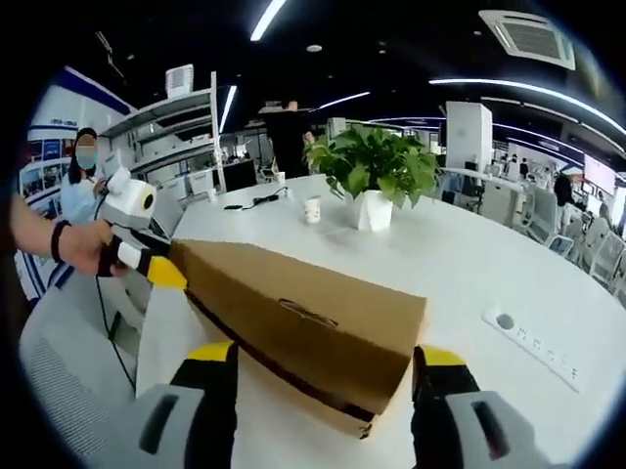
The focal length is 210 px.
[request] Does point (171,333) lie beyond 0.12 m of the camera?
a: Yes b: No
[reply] a
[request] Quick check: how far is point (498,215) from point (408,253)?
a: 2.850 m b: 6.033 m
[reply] a
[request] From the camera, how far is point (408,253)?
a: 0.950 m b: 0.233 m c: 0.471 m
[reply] c
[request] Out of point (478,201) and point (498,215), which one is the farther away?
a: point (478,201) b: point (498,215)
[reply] a
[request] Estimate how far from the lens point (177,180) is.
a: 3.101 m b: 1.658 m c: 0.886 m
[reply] b
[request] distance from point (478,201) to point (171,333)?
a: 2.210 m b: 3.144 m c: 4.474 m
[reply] c
